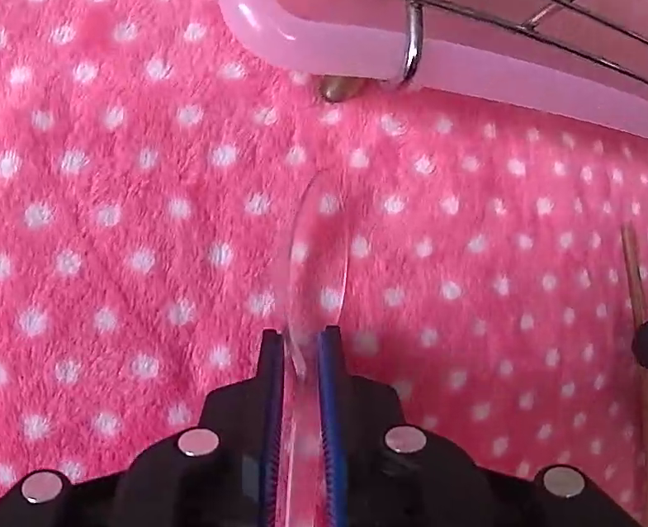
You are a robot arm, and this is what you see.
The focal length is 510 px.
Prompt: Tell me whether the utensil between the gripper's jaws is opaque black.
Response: No, the utensil between the jaws is clear and see-through.

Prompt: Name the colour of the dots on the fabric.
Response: White

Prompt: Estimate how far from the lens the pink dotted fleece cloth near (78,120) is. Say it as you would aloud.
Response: thirteen centimetres

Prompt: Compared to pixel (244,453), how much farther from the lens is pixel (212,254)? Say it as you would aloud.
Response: six centimetres

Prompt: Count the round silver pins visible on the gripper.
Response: Four

